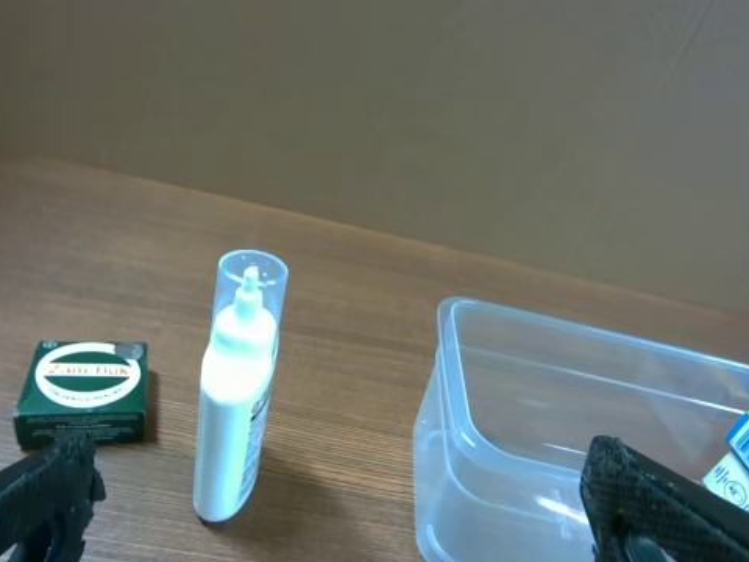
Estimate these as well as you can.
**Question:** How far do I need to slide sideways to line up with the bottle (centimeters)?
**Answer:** left 4.2

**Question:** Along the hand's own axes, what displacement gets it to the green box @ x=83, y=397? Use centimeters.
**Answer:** left 14.1, then down 10.5, then forward 14.9

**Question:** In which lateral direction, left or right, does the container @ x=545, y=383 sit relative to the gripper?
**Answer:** right

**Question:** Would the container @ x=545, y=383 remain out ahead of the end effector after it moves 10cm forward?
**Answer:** Yes.

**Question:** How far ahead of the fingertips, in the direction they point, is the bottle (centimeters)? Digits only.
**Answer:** 10.6

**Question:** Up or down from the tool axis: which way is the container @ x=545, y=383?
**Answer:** down

